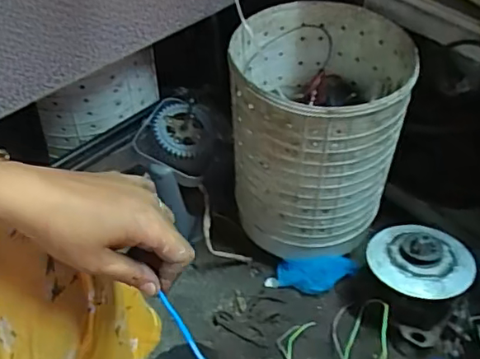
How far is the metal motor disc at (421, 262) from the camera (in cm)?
84.4
